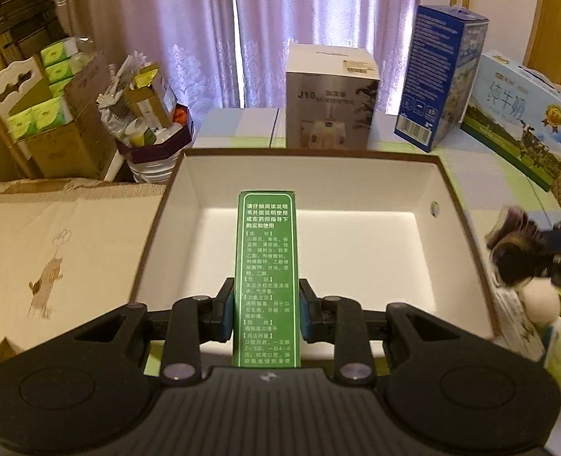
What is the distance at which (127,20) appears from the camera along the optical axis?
3.631ft

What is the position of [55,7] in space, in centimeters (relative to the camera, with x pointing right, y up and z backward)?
(-125.2, 121.5, -97.5)

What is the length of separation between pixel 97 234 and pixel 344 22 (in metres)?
1.337

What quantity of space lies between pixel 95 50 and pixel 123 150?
514 millimetres

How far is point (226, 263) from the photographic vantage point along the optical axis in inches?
15.75

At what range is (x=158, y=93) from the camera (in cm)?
88.6

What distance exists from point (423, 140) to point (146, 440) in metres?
0.626

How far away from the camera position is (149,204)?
845 mm

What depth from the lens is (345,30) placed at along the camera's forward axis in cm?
117.3

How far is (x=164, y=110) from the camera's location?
3.060ft

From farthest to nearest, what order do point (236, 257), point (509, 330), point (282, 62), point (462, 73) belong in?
point (282, 62) → point (462, 73) → point (509, 330) → point (236, 257)

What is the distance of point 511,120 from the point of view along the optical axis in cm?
48.3

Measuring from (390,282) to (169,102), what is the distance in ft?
3.162

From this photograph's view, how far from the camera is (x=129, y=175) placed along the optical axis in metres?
1.081

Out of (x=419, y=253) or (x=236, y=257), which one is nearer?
(x=236, y=257)

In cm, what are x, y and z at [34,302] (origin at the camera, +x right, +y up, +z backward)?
(-68.7, -22.3, -62.1)

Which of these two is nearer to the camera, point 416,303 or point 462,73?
point 416,303

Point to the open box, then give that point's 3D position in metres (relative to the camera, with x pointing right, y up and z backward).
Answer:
(458,214), at (0.207, 0.013, -0.307)
